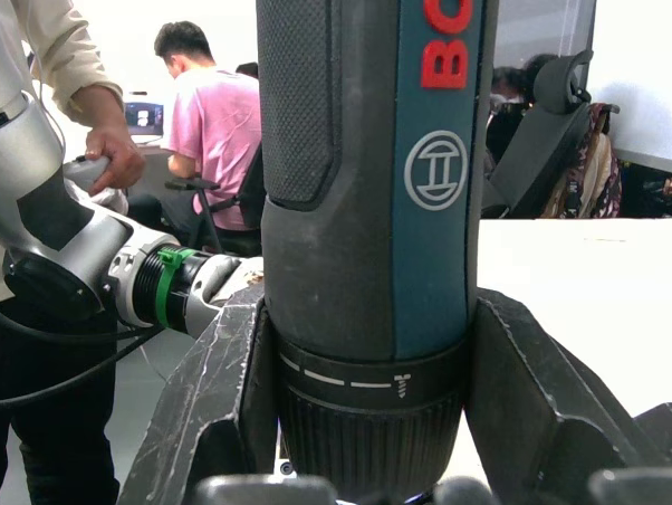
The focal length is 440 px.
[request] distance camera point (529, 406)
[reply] Approximately 6.2cm.
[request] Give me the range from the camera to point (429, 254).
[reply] Approximately 6.7cm.
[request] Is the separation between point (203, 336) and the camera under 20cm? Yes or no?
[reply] Yes.
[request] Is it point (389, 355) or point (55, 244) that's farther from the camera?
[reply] Point (55, 244).
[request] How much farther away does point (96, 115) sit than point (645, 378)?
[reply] Approximately 34.0cm.
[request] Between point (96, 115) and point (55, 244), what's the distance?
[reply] Approximately 48.5cm.
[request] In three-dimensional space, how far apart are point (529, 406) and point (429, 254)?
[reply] Approximately 2.6cm.
